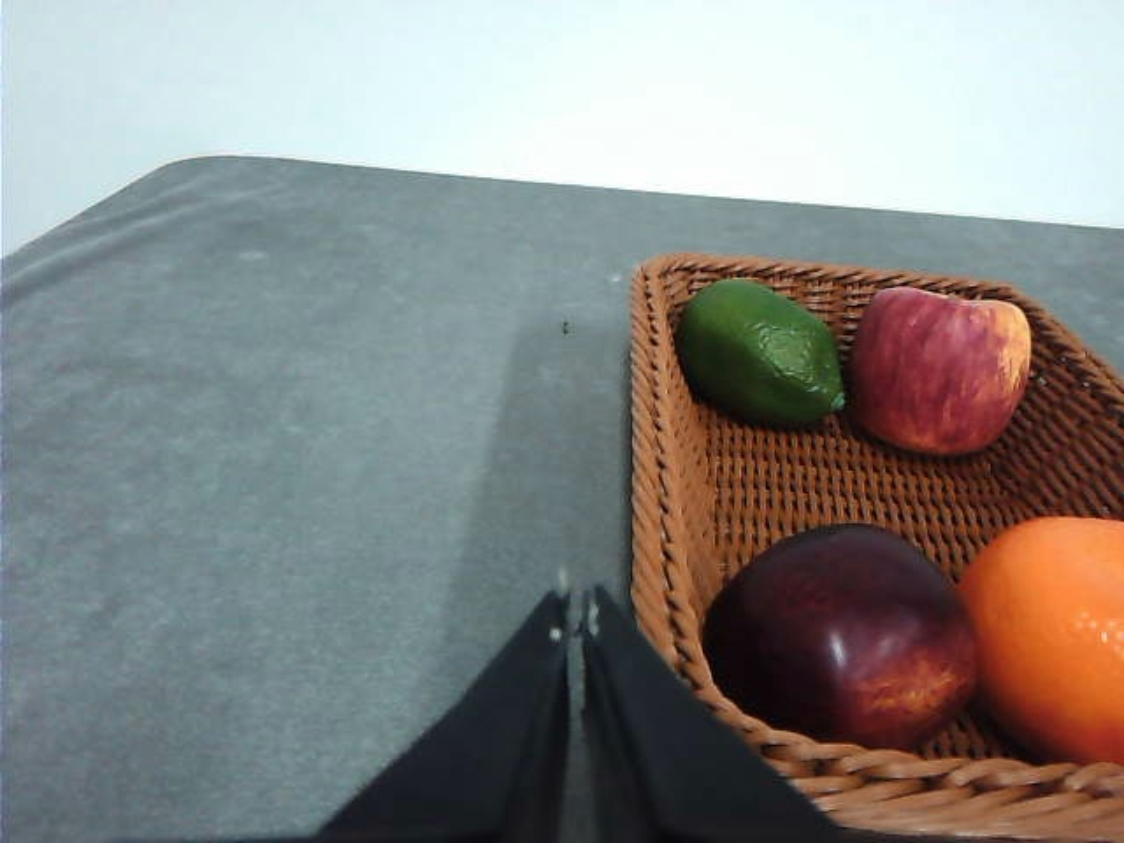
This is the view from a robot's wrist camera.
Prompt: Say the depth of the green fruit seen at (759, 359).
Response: 0.346 meters.

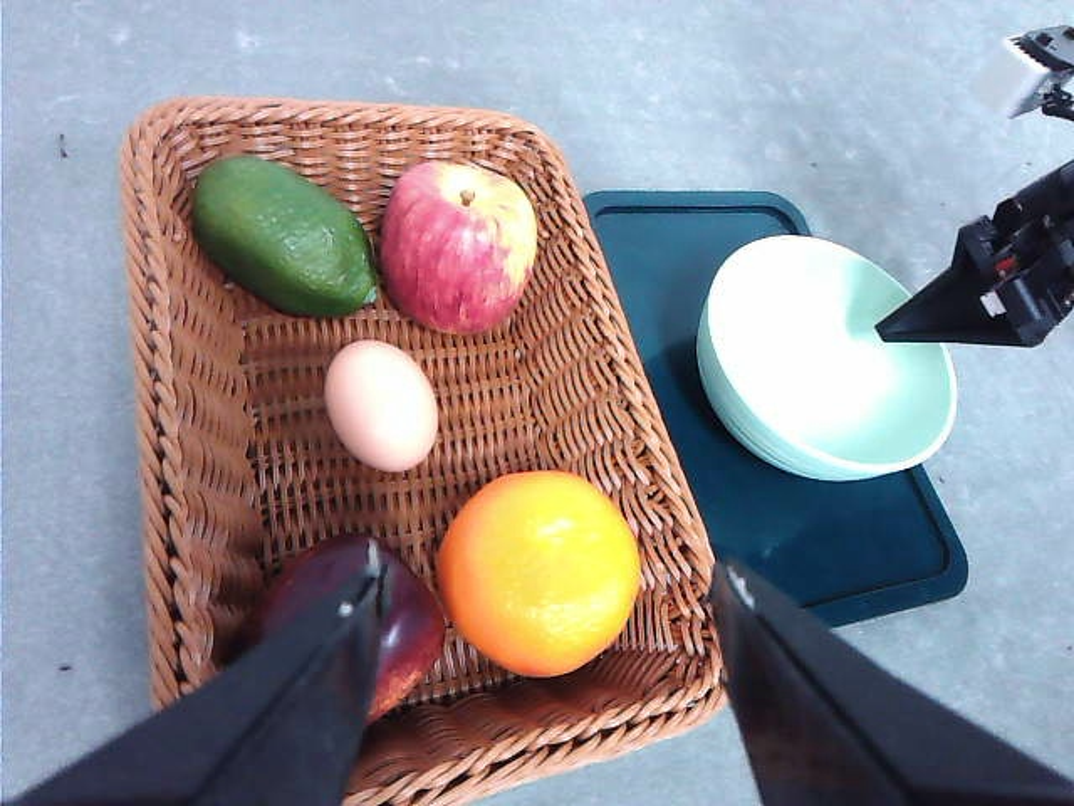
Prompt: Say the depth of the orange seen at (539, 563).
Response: 0.274 meters.

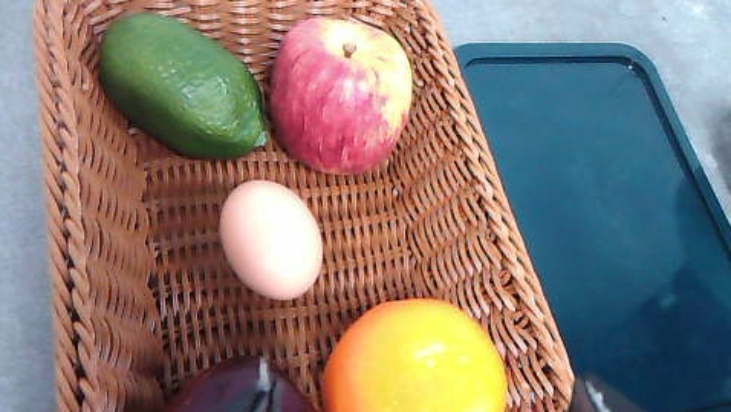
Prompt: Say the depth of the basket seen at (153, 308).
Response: 0.315 meters.

